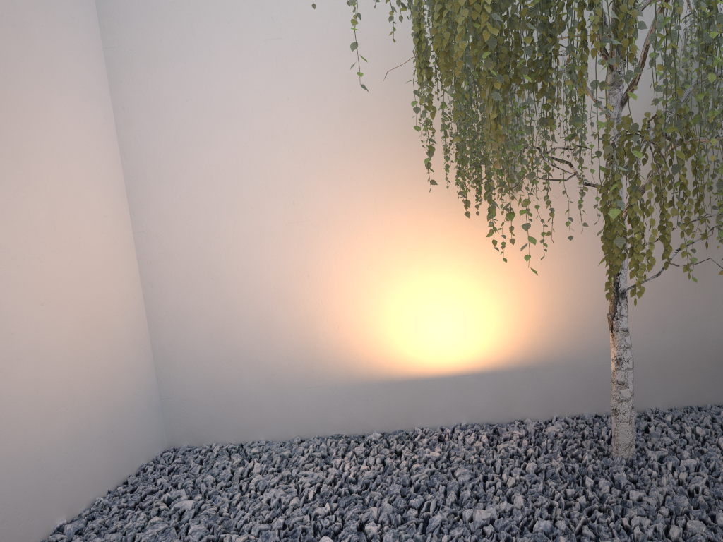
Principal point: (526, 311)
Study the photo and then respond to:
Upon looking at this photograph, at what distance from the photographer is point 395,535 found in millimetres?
2170

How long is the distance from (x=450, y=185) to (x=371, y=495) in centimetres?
153

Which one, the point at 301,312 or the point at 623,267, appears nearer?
the point at 623,267

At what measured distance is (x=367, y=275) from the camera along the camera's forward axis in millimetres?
3087

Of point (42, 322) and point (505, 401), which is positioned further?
point (505, 401)

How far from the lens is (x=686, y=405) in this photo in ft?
10.8

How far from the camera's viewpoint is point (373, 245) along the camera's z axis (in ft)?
10.0

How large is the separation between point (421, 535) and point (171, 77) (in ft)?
8.17

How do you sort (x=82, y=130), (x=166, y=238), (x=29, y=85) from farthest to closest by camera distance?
(x=166, y=238), (x=82, y=130), (x=29, y=85)

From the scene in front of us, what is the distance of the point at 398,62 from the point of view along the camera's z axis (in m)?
2.92

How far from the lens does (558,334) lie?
3.19 m

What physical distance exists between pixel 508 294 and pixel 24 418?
207 cm

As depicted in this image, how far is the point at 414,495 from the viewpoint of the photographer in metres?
2.47

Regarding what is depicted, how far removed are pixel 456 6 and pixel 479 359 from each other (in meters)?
2.03

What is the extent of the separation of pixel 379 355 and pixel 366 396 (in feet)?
0.78

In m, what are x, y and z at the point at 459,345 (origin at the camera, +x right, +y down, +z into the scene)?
(-0.37, 0.18, 3.18)

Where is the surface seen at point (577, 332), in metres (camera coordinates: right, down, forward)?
(0.26, 0.11, 3.20)

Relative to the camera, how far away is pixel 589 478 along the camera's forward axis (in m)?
2.52

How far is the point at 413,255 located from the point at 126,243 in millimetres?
1401

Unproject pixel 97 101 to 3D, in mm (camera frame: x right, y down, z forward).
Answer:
(-2038, -981, 2783)

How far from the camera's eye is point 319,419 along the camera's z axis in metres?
3.21

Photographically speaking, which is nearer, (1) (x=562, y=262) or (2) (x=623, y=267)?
(2) (x=623, y=267)

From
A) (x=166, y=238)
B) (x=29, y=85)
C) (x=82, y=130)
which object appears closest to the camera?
(x=29, y=85)
